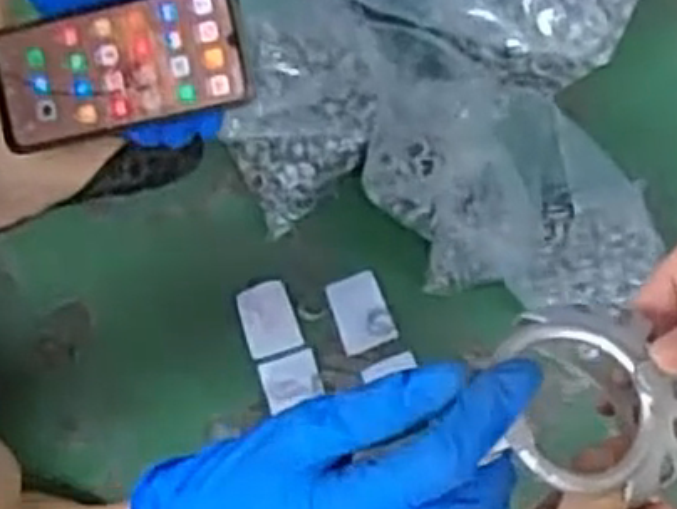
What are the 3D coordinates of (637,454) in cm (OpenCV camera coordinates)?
(10.4, 6.9, 38.7)

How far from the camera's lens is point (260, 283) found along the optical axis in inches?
45.19

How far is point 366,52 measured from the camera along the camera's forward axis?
1.176 m

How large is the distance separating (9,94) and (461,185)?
1.462 ft

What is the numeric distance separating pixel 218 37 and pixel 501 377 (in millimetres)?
421

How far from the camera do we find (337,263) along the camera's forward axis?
3.772ft

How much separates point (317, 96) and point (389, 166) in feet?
0.347

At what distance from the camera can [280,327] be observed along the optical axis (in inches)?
44.48

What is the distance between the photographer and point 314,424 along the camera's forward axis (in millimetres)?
385

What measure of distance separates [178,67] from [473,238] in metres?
0.423

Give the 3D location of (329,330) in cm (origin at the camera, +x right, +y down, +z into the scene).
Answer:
(-0.8, 7.5, 112.7)

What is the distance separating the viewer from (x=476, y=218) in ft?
3.548

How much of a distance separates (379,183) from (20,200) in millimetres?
367

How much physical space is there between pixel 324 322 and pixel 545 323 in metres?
0.728

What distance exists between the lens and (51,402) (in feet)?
3.672

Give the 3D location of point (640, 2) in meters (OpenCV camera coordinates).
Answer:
(0.303, -0.251, 1.144)

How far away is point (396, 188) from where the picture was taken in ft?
3.587

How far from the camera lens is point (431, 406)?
0.367 m
